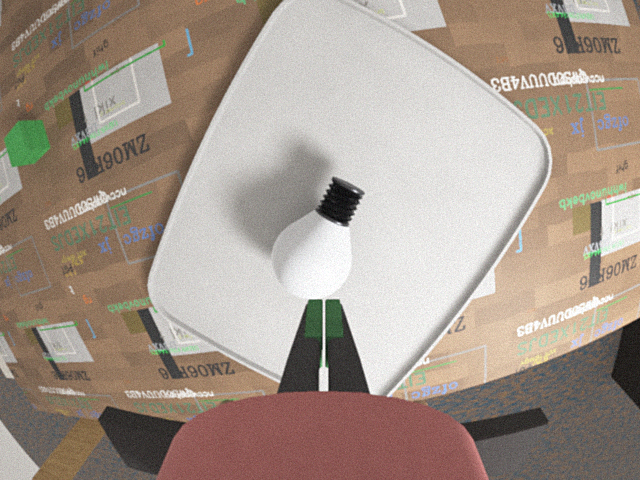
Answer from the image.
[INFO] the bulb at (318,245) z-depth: 0.209 m.
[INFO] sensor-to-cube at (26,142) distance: 0.220 m.
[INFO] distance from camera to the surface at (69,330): 0.318 m.
